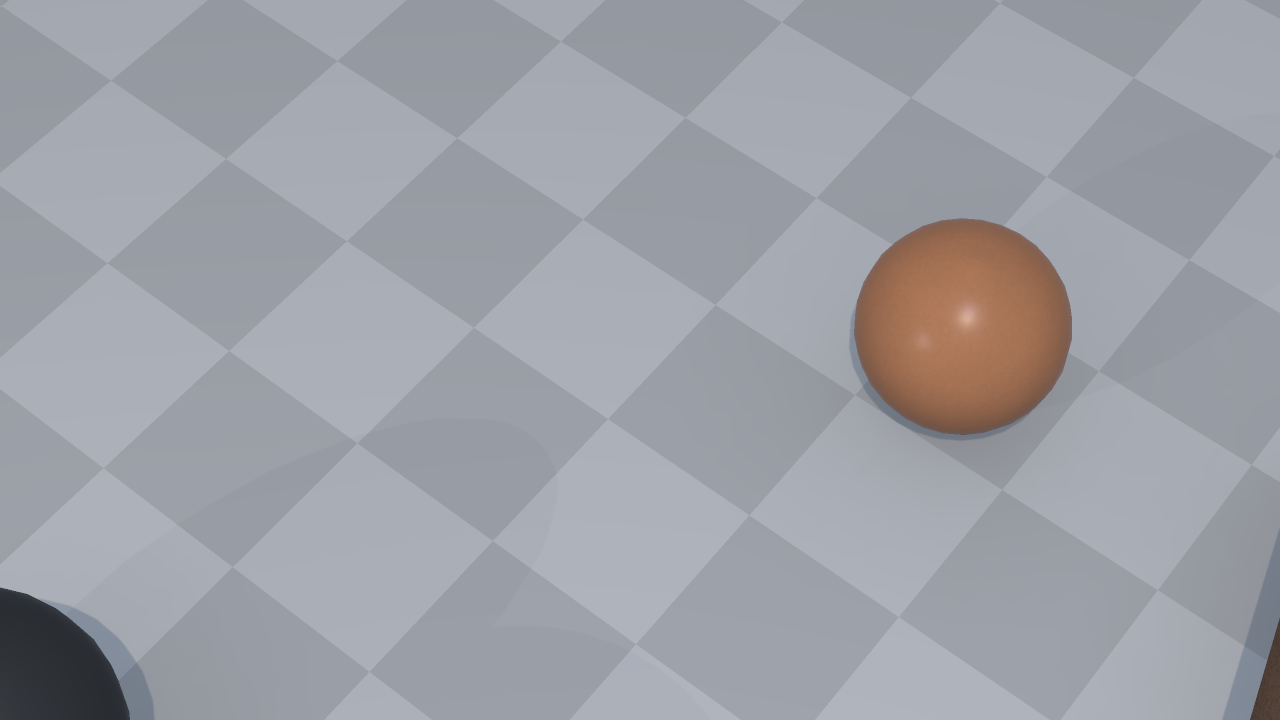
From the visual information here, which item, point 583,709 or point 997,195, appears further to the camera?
point 997,195

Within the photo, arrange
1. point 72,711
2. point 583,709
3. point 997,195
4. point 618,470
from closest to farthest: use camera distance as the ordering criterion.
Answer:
point 72,711
point 583,709
point 618,470
point 997,195

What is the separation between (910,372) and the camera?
431mm

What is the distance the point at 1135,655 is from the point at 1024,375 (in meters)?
0.058

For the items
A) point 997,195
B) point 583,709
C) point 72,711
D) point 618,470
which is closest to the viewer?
point 72,711

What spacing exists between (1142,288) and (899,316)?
0.074 meters

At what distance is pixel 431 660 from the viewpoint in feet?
1.410

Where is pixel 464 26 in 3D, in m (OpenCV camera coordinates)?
(-0.040, -0.077, 0.518)

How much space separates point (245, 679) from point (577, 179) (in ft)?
0.442

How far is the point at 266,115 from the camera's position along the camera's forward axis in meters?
0.503

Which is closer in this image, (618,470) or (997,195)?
(618,470)

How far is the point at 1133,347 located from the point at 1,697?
238 millimetres

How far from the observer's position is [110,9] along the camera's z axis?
521 millimetres

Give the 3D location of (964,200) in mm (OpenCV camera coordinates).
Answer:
(71, -35, 490)

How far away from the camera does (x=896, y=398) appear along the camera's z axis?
0.438 meters

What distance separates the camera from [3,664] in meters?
0.370

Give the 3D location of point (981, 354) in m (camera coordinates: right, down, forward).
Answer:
(0.065, -0.001, 0.425)

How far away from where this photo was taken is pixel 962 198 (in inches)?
19.30

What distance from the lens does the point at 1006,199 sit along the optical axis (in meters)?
0.490

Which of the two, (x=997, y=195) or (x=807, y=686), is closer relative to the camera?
(x=807, y=686)

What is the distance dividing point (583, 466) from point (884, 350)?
66 millimetres

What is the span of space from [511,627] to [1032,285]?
120 millimetres

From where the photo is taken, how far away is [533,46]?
1.687ft
